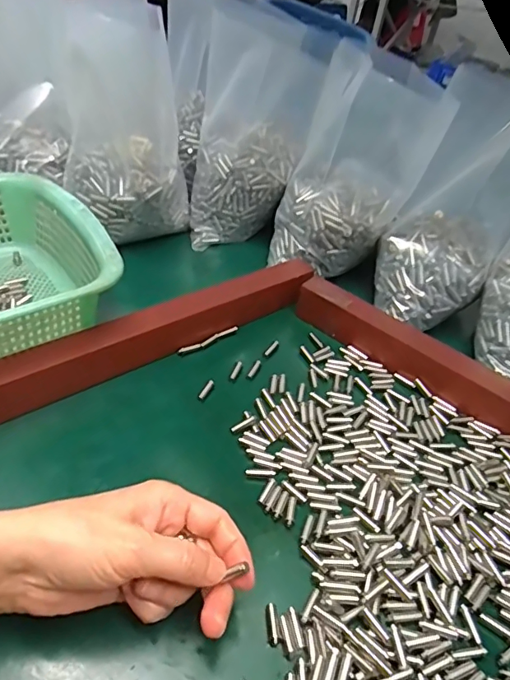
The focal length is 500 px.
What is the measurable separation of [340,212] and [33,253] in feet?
1.04

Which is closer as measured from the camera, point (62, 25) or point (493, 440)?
point (493, 440)

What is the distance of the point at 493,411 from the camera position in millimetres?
413

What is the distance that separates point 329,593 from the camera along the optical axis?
291 millimetres

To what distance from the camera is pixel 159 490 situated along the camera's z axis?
270 millimetres

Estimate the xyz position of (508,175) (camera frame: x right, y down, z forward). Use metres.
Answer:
(0.208, -0.134, 0.407)

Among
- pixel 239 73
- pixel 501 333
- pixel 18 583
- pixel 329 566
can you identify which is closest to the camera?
pixel 18 583

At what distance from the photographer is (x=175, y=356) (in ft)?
1.43

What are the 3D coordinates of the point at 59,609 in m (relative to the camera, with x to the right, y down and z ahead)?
(-0.095, 0.131, 0.242)

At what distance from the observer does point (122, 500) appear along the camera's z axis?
258mm

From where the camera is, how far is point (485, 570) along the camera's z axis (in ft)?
1.03

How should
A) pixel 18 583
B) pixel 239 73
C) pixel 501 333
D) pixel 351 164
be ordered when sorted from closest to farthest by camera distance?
1. pixel 18 583
2. pixel 501 333
3. pixel 239 73
4. pixel 351 164

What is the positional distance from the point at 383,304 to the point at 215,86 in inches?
11.41

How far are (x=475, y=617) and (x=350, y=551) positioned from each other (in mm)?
80

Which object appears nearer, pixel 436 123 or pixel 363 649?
pixel 363 649

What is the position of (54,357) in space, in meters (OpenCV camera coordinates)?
(-0.148, 0.013, 0.367)

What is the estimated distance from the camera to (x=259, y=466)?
35.8cm

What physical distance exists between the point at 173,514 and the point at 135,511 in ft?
0.07

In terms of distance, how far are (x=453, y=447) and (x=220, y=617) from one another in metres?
0.23

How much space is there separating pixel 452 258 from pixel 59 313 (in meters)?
0.34

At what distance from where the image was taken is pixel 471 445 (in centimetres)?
39.3

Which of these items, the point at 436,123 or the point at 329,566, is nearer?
the point at 329,566

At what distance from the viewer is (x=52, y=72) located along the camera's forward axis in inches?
21.43
